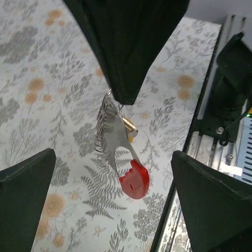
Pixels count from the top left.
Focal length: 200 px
Which is more close to camera, the red tag at x=135, y=181 or the surface at x=91, y=90?

red tag at x=135, y=181

Depth to the yellow-headed key at x=129, y=126, please. Give it in millimeters.

168

How distant is the surface at x=16, y=45 from the yellow-headed key at x=129, y=126? Give it in millimeters.

543

